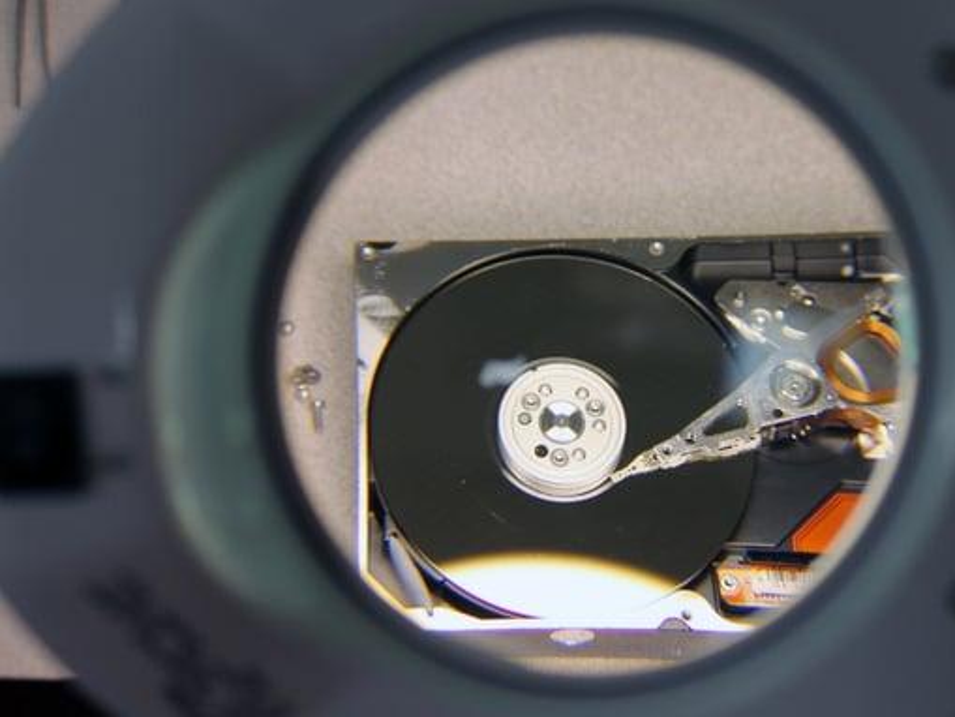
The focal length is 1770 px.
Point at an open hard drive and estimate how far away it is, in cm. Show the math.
Pixel: (621, 427)
Edge pixels: (359, 464), (910, 381)
Size in pixels = √((910 - 359)² + (464 - 381)²) = 557 px
True size ≈ 13.8 cm
Depth = focal length × true size / size in pixels = 1770 × 13.8 / 557 = 43.9 cm
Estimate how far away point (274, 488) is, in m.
0.293
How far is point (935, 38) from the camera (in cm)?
29.1
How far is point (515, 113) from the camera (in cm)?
47.5
